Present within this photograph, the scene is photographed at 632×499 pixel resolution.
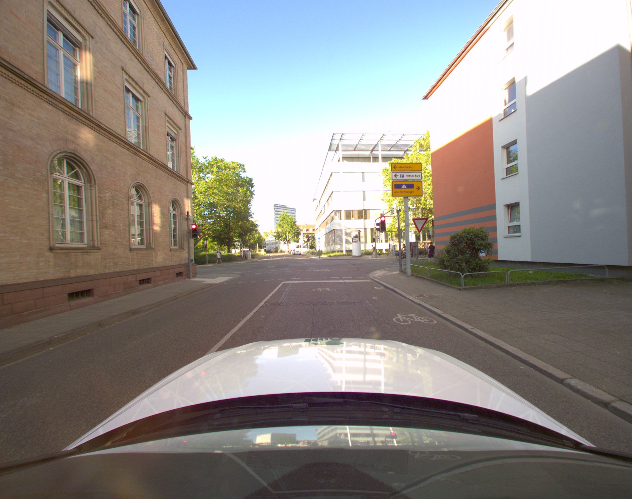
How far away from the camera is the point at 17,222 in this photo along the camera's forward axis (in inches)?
221

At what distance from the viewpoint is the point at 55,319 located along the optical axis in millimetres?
5865

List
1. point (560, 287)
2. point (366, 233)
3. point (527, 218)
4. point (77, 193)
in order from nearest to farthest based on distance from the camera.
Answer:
point (560, 287), point (77, 193), point (527, 218), point (366, 233)

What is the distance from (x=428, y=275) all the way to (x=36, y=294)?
12363 millimetres

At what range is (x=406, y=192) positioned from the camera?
11.2 meters

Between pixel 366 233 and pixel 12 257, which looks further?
pixel 366 233

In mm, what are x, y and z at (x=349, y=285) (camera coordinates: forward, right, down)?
(9863, 1219, 1554)

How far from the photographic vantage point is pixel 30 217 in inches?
231

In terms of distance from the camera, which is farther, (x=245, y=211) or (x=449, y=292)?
(x=245, y=211)

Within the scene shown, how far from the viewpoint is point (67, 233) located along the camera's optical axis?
704 centimetres

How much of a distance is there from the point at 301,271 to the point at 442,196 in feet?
35.5

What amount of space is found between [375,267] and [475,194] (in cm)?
778

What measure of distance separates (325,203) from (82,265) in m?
54.7

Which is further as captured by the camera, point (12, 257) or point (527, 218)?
point (527, 218)

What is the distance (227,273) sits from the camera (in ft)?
59.1

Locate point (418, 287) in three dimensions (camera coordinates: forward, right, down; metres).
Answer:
(8.51, 3.54, 1.41)

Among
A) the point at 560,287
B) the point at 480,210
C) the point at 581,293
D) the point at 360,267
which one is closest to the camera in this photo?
the point at 581,293

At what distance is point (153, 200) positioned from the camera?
11106 mm

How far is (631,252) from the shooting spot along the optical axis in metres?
7.23

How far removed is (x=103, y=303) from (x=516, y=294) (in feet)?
40.7

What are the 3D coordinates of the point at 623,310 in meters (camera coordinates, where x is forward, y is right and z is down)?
(4.58, 5.87, 1.19)

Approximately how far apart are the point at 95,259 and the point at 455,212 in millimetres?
17550

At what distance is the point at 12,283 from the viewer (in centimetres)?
542
